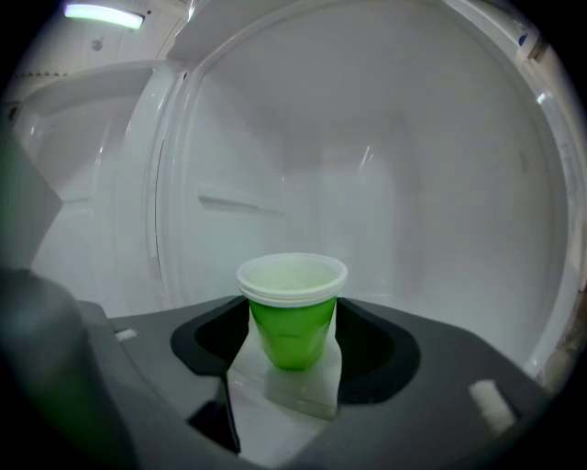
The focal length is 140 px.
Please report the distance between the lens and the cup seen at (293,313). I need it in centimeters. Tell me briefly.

Maybe 6.6 centimetres.

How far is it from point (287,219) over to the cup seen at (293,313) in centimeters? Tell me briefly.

Just about 16.3 centimetres.

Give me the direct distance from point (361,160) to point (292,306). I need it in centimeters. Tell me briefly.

~19.7 centimetres

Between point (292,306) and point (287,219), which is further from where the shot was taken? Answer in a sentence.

Point (287,219) lies farther out.

